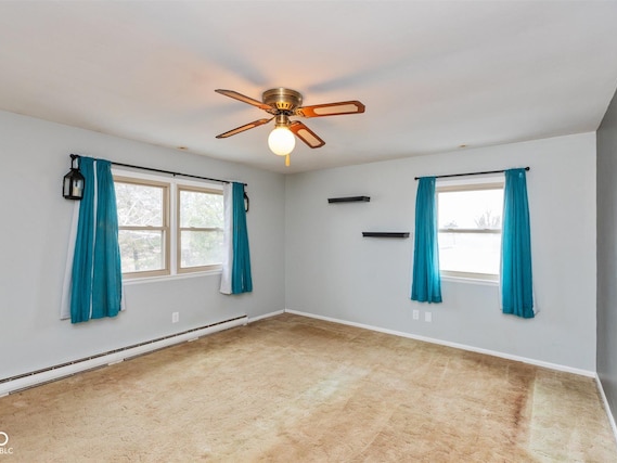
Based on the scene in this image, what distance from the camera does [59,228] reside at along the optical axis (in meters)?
3.35

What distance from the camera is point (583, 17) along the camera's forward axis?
1.65 m

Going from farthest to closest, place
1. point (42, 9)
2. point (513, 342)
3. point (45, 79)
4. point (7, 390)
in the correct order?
1. point (513, 342)
2. point (7, 390)
3. point (45, 79)
4. point (42, 9)

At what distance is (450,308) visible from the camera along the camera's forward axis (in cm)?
434

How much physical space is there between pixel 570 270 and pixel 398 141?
2.33m

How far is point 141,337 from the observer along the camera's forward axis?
4.03 meters

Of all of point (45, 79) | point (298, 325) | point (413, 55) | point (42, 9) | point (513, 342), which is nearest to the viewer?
point (42, 9)

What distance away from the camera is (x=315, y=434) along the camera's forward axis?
8.03 feet

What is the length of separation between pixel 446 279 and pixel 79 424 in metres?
4.09

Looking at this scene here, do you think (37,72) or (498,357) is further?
(498,357)

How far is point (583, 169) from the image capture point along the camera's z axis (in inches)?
138

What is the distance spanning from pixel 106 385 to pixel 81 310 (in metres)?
0.80

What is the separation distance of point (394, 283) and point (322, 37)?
3706 mm

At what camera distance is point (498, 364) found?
373 cm

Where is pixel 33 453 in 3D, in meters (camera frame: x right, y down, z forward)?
(-1.82, 1.47, 2.20)

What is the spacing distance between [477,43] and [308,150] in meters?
2.58

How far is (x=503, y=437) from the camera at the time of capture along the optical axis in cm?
242

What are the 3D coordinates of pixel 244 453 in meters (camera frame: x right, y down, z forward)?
(-0.43, 1.48, 2.22)

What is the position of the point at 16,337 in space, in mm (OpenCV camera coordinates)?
(-2699, 984, 3087)

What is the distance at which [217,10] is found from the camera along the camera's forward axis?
1.60 metres

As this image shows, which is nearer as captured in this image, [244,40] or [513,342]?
[244,40]

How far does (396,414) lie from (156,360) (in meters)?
2.68

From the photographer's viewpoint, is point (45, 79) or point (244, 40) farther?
point (45, 79)
